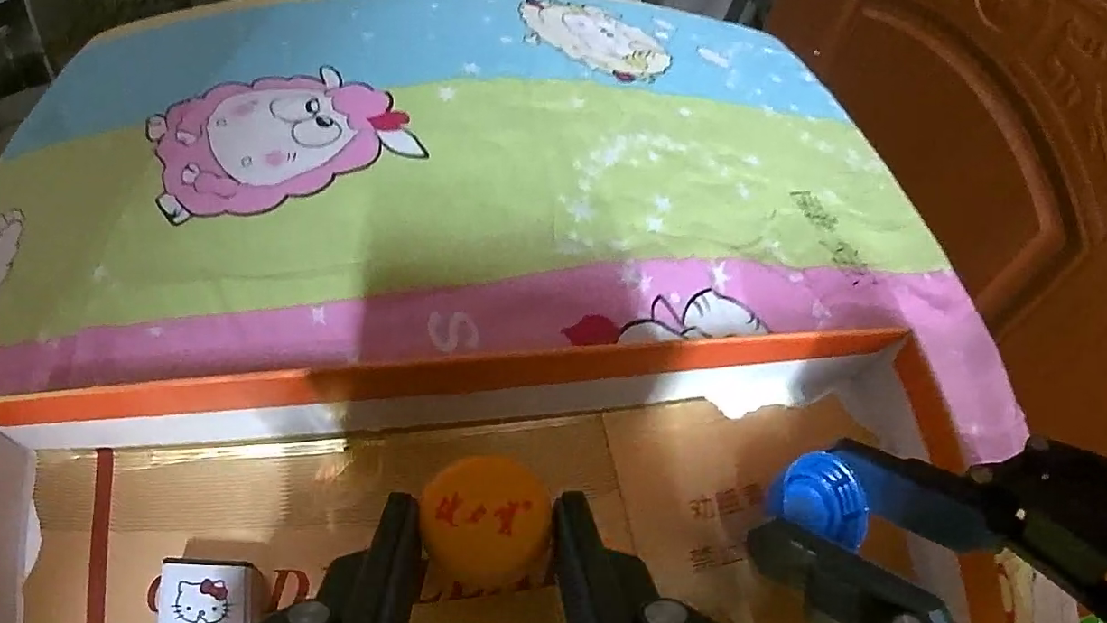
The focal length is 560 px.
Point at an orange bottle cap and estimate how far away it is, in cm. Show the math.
Pixel: (484, 518)
Endpoints: (482, 455), (492, 593)
Size in the image = √((492 - 482)² + (593 - 455)²) = 138 px
True size ≈ 3.0 cm
Distance from the camera = focal length × true size / size in the image = 560 × 3.0 / 138 = 12.2 cm
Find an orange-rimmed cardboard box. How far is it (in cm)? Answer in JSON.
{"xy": [350, 388], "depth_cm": 12.7}
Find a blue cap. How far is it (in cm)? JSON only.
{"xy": [816, 501], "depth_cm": 12.2}
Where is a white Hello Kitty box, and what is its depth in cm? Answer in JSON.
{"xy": [206, 597], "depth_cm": 10.8}
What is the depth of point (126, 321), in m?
0.158
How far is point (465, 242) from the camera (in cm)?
18.8
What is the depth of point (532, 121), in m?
0.229
